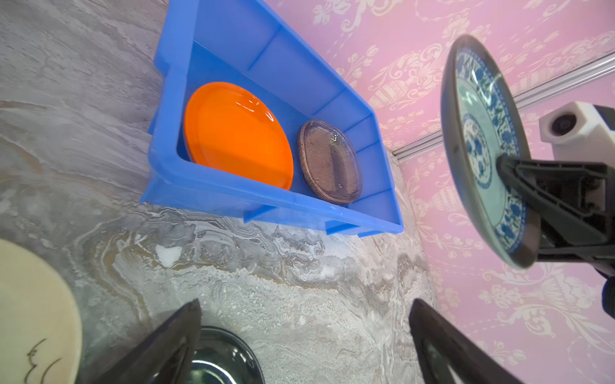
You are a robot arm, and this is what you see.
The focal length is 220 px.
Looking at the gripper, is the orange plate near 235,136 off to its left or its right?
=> left
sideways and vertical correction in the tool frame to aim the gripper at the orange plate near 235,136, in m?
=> left: 0.084m and up: 0.022m
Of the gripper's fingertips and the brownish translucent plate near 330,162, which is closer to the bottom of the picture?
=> the gripper's fingertips
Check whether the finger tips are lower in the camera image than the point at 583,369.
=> no
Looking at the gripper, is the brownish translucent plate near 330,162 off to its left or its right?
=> right
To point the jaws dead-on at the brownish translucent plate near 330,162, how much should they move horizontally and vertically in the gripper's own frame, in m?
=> right: 0.047m and down: 0.052m
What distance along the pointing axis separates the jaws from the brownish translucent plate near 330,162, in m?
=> 0.318m
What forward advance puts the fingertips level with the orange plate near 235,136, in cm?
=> 20.0cm
